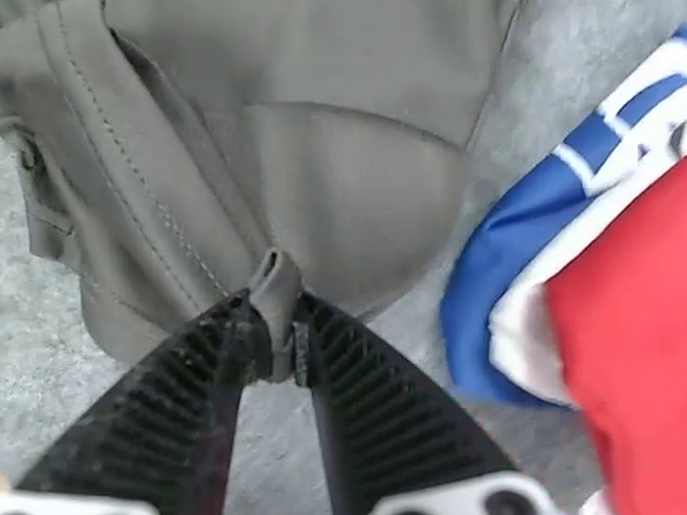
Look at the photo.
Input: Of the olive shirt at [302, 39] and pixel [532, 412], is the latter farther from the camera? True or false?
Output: True
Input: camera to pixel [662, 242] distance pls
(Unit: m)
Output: Pixel [662, 242] sits about 0.185 metres away.
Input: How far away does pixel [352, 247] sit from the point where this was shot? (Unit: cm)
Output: Around 21.6 centimetres.
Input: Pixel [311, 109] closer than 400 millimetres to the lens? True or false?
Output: True
